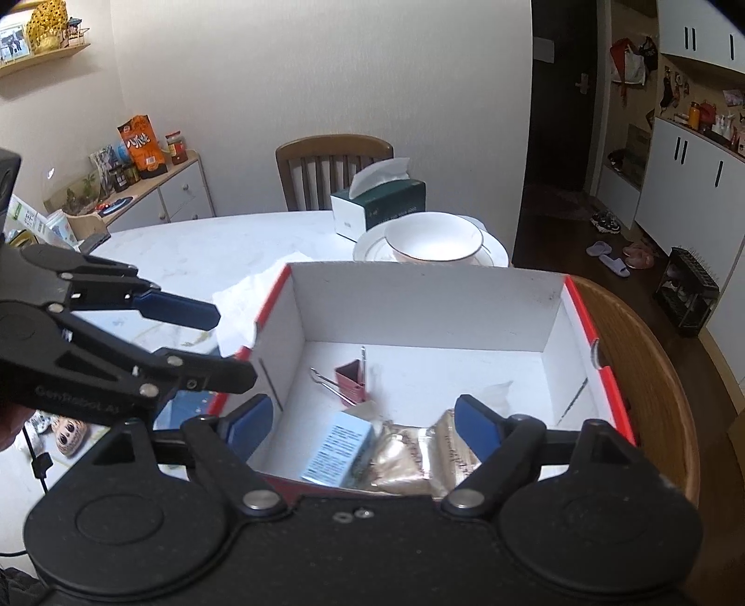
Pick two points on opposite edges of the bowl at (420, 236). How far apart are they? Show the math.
True size ≈ 11.7 cm
Opposite edges: (385, 237), (483, 237)
Size in the image = 483 - 385 = 98 px
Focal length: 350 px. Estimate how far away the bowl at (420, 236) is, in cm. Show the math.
Depth = focal length × true size / size in the image = 350 × 11.7 / 98 = 41.8 cm
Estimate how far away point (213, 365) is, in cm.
15.6
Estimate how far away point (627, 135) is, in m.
1.747
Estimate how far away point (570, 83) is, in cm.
192.4
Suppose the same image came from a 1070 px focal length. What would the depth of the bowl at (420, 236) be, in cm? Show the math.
Depth = focal length × true size / size in the image = 1070 × 11.7 / 98 = 127.7 cm
